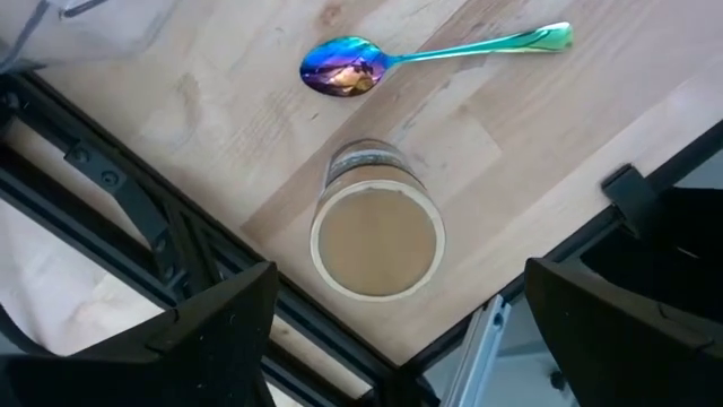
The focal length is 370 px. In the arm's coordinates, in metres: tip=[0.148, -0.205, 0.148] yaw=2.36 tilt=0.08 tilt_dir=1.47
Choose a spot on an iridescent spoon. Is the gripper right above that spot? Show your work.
Iridescent spoon: at (429, 54)
Where the gripper would land: (383, 210)
Gap right in the picture ≈ 0.038 m
Gap up in the picture ≈ 0.058 m
Picture right, in the arm's axes = (cos(yaw), sin(yaw)) = (cos(2.36), sin(2.36)) = (-0.710, 0.704)
Picture up, in the arm's axes = (-sin(yaw), cos(yaw)) = (-0.704, -0.710)
Move = gap right × picture right + gap up × picture up = 0.038 × (-0.710, 0.704) + 0.058 × (-0.704, -0.710) = (-0.068, -0.014) m
Goal = tip + move = (0.148, -0.205) + (-0.068, -0.014) = (0.080, -0.219) m
Distance to move = √((-0.068)² + (-0.014)²) = 0.069 m
Lined up (within 0.02 m)? 0.069 ≥ 0.02, so no
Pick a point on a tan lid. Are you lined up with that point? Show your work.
Tan lid: at (375, 231)
Where the gripper would land: (383, 210)
Gap right in the picture ≈ -0.004 m
Gap up in the picture ≈ -0.009 m
Picture right, in the arm's axes = (cos(yaw), sin(yaw)) = (cos(2.36), sin(2.36)) = (-0.710, 0.704)
Picture up, in the arm's axes = (-sin(yaw), cos(yaw)) = (-0.704, -0.710)
Move = gap right × picture right + gap up × picture up = -0.004 × (-0.710, 0.704) + (-0.009) × (-0.704, -0.710) = (0.009, 0.004) m
Goal = tip + move = (0.148, -0.205) + (0.009, 0.004) = (0.157, -0.201) m
Distance to move = √(0.009² + 0.004²) = 0.010 m
Lined up (within 0.02 m)? 0.010 < 0.02, so yes
